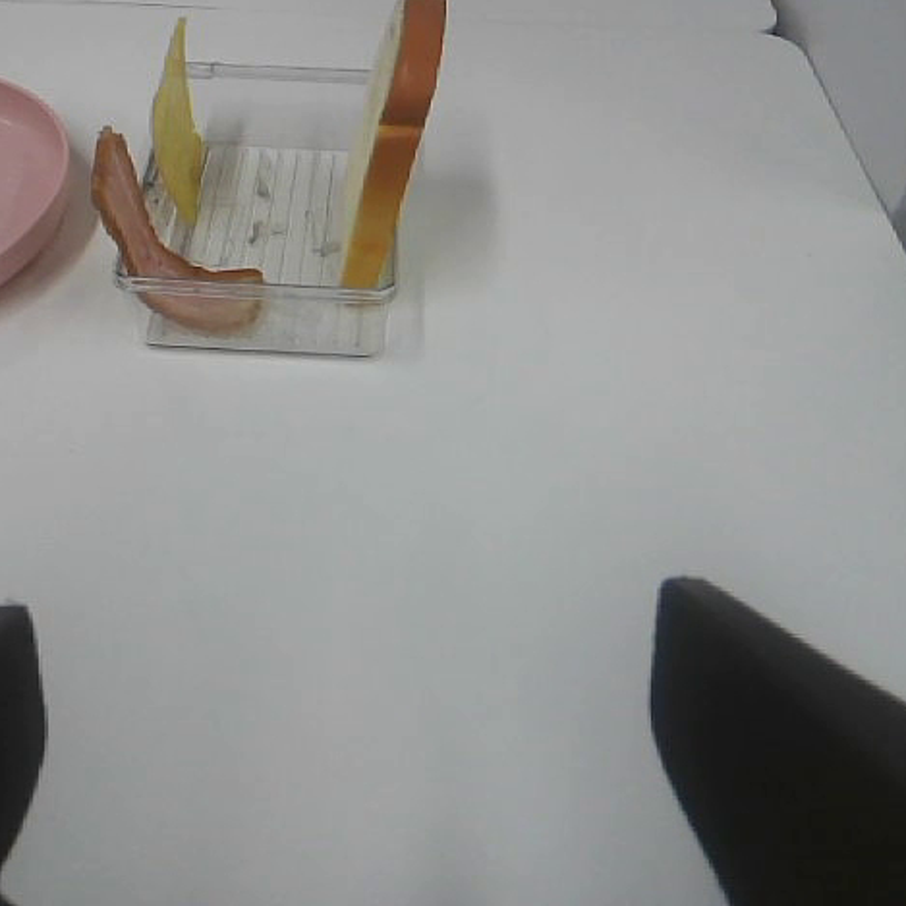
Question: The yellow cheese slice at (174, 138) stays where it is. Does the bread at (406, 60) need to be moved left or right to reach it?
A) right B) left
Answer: B

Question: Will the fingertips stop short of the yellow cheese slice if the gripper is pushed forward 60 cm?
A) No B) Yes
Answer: A

